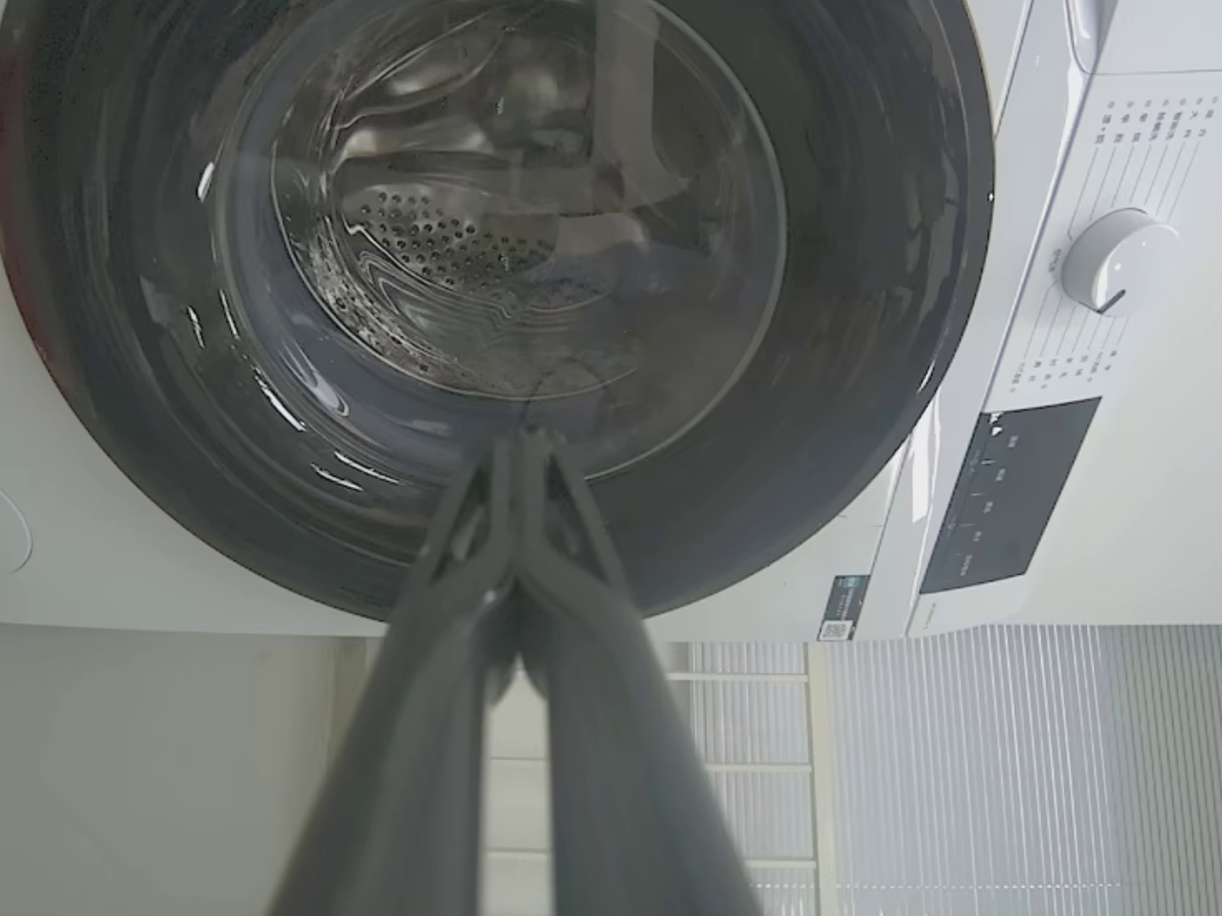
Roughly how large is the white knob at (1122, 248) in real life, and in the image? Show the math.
Real span ≈ 5.8 cm
Edge pixels: (1089, 308), (1143, 211)
Span in pixels = sqrt((1143 - 1089)^2 + (308 - 211)^2) = 111 px
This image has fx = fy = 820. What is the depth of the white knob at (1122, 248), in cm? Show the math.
Depth = focal length * real span / span in pixels = 820 * 5.8 / 111 = 42.8 cm
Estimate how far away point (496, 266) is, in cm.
49.6
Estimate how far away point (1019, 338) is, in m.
0.474
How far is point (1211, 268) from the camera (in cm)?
47.2
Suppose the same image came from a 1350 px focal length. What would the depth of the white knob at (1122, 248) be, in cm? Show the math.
Depth = focal length * real span / span in pixels = 1350 * 5.8 / 111 = 70.5 cm
